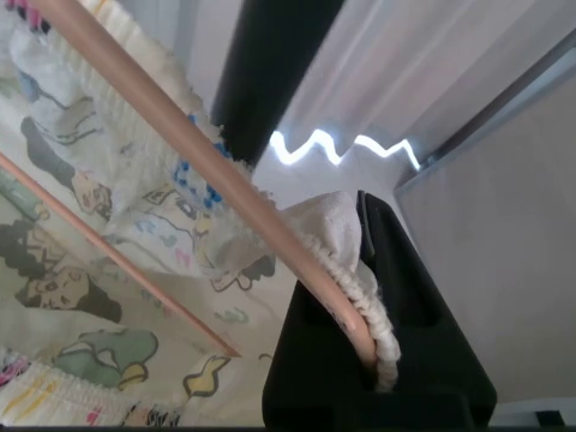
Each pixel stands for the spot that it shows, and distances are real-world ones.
What's the distance between the point at (535, 161) and the point at (353, 166)?
Answer: 56.6 centimeters
What's the distance between the point at (549, 198) and the point at (553, 337)?
Answer: 37.9 centimeters
What's the distance between the point at (348, 157) and the point at (498, 334)?
Answer: 74.2 centimeters
Please tell me the depth of the point at (498, 334) as seen from the camera.
Answer: 111.5 centimeters
is the point at (549, 198) closer than 75 centimeters to the camera
Answer: no
